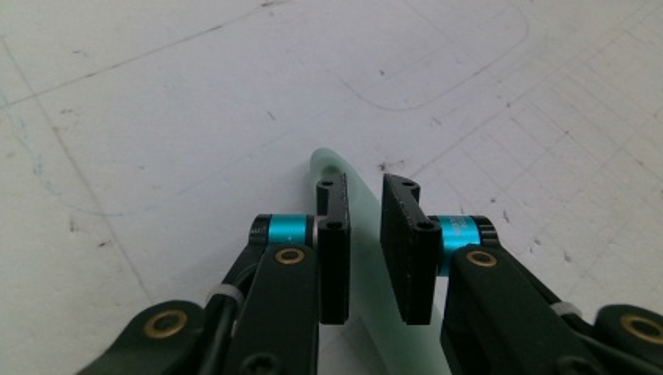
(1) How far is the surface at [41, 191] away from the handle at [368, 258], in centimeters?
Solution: around 12.6 cm
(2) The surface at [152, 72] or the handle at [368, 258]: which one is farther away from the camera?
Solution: the surface at [152, 72]
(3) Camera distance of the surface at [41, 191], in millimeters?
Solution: around 129 mm
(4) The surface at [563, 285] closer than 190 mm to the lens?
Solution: yes
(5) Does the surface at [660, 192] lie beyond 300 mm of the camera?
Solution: no
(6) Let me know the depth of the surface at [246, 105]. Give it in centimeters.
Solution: around 16.0 cm
